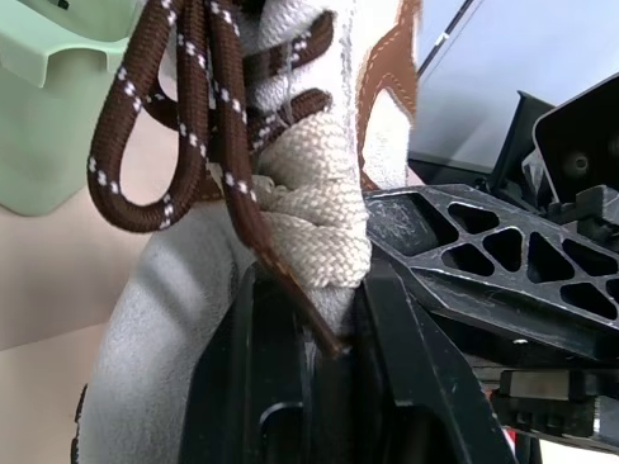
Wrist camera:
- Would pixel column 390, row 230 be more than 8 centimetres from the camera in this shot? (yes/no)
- yes
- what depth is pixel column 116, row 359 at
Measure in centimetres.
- roughly 9.3 centimetres
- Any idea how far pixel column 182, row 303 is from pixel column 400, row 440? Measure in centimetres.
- roughly 5.0 centimetres
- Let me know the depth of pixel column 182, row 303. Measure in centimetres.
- roughly 9.5 centimetres
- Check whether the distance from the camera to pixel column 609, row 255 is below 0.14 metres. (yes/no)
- yes
